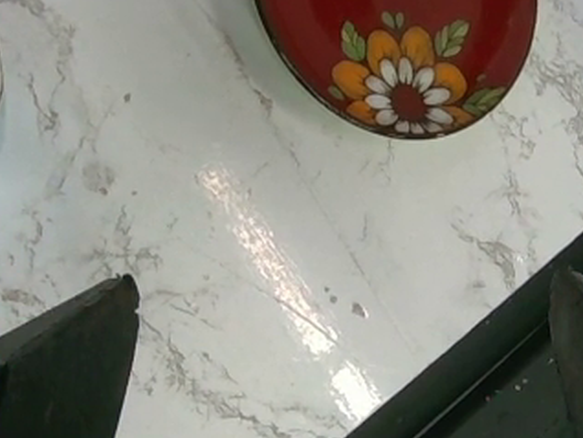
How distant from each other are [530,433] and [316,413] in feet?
0.410

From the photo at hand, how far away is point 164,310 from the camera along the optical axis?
0.325m

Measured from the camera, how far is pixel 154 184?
1.063 ft

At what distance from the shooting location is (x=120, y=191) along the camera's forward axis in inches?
12.57

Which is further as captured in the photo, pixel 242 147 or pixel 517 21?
pixel 517 21

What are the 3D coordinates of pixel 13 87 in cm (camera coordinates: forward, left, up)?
(30.6, 11.5, 5.5)

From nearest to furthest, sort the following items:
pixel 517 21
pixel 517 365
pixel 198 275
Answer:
pixel 198 275 → pixel 517 21 → pixel 517 365

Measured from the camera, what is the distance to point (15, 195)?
1.004 ft

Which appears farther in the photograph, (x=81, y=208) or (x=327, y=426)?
(x=327, y=426)

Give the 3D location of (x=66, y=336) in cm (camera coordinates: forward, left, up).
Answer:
(11.7, 3.5, -1.8)

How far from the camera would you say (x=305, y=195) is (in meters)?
0.347

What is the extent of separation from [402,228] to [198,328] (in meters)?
0.113

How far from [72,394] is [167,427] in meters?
0.217

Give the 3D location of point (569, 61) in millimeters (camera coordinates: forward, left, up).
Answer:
(400, -160, 91)

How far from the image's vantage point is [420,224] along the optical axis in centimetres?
36.7

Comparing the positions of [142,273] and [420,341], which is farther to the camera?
[420,341]

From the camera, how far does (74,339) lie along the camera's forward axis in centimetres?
11.9

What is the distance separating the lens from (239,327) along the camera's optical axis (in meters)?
0.335

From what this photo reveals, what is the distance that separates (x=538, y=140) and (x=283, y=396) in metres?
0.197

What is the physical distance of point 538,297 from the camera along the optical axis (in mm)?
396

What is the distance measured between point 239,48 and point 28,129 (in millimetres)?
99

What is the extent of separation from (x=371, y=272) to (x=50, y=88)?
0.556 ft

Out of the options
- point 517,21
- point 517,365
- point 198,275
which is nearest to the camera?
point 198,275
